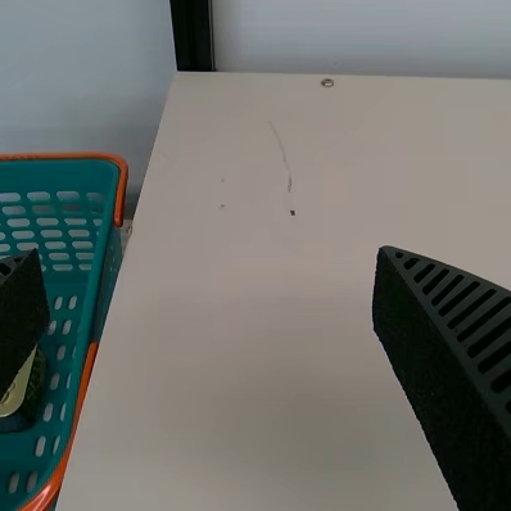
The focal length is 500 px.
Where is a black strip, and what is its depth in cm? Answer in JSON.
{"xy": [188, 10], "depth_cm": 50.8}
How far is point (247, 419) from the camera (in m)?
0.299
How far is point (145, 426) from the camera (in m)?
0.296
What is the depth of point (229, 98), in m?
0.521
